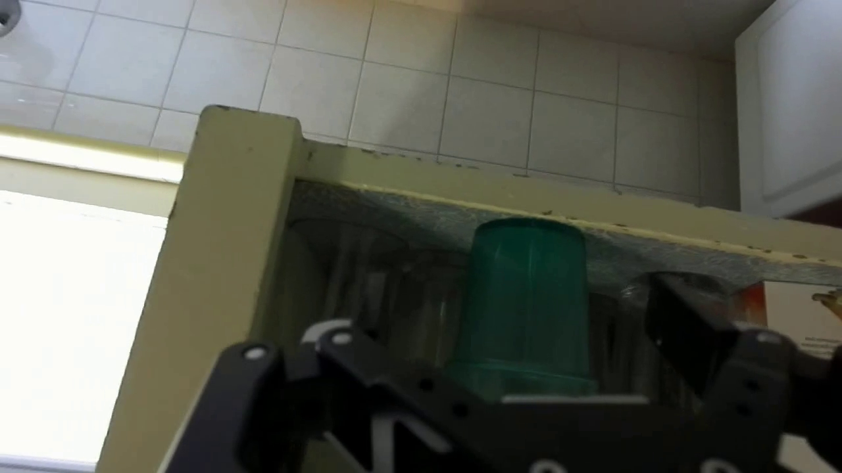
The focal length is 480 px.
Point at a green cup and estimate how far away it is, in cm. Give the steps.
Location: (529, 296)
Edges: (462, 310), (588, 304)
Span in pixels = √((588 - 462)² + (310 - 304)²) = 126 px
Real span ≈ 6.8 cm
Distance from the camera = focal length × real span / span in pixels = 480 × 6.8 / 126 = 25.9 cm
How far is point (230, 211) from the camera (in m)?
0.214
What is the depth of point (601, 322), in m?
0.384
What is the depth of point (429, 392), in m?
0.089
